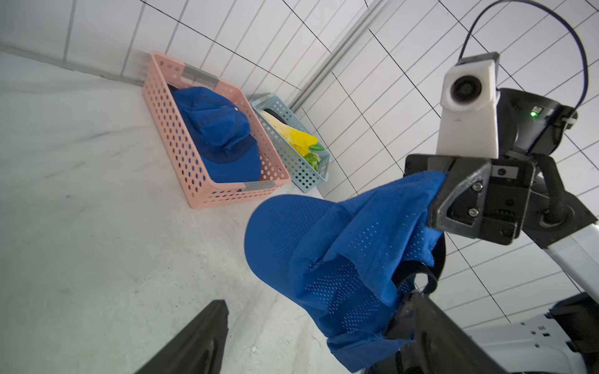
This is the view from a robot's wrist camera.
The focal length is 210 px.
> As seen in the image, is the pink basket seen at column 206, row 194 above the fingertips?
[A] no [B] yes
B
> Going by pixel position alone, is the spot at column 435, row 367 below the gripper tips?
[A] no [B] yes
B
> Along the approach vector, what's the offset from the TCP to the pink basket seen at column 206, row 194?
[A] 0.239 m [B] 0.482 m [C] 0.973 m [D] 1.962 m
A
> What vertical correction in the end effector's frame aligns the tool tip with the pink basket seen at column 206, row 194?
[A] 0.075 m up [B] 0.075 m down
B
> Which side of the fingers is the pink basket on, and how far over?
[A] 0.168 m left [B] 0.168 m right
A
